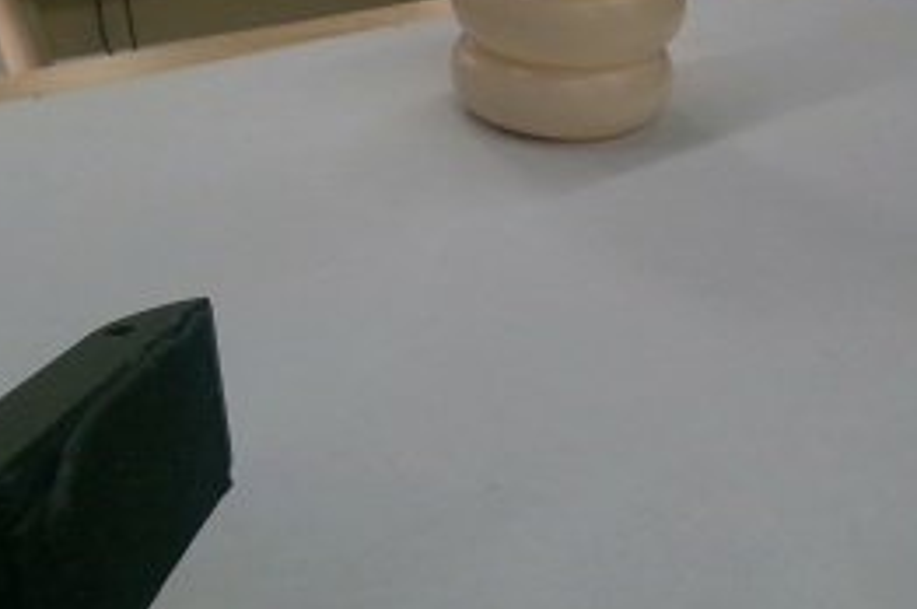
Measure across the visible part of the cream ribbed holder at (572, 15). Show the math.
Physical span ~ 9.4 cm
Edge pixels: (456, 15), (680, 15)
Span in pixels = 680 - 456 = 224 px
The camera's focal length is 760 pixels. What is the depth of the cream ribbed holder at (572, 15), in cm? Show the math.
Depth = focal length * physical span / span in pixels = 760 * 9.4 / 224 = 31.9 cm
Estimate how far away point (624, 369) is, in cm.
21.7
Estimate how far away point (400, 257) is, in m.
0.258
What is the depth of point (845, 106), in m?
0.387
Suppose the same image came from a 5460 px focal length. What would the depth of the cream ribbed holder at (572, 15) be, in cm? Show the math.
Depth = focal length * physical span / span in pixels = 5460 * 9.4 / 224 = 229.1 cm
